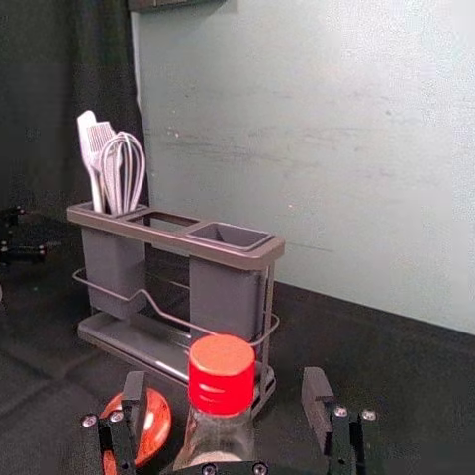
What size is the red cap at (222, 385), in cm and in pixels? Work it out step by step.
Real span ≈ 3.4 cm
Edge pixels: (222, 334), (222, 415)
Span in pixels = 415 − 334 = 81 px
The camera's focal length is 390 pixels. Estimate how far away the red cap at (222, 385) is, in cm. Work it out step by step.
Distance = focal length × real span / span in pixels = 390 × 3.4 / 81 = 16.4 cm
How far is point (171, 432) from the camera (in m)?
0.344
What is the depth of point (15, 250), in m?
0.469
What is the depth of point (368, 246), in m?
0.817
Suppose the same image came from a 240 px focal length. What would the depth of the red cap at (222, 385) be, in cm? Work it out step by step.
Distance = focal length × real span / span in pixels = 240 × 3.4 / 81 = 10.1 cm
